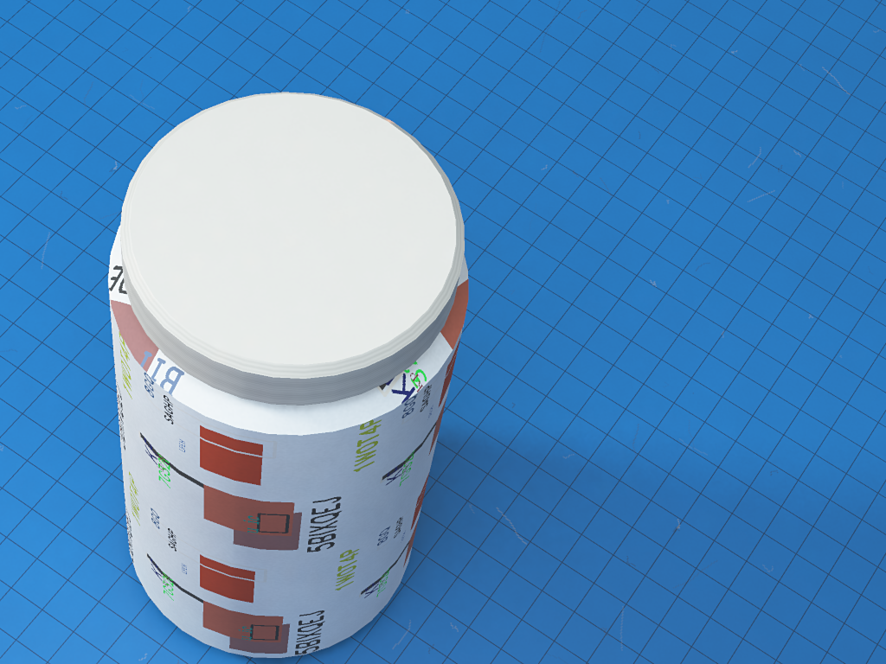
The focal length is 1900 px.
Check the photo: how much farther is pixel [552, 115] than pixel [175, 528]? Answer in a sentence.
Subtracting the depth of pixel [175, 528] from that of pixel [552, 115] gives 0.16m.
Range to the jar at pixel [282, 365]? Answer in a sentence.
The camera is separated from the jar at pixel [282, 365] by 0.37m.
From where this photo was taken, how far away is pixel [842, 90]? Answer in a sentence.
The estimated depth of pixel [842, 90] from the camera is 0.62m.
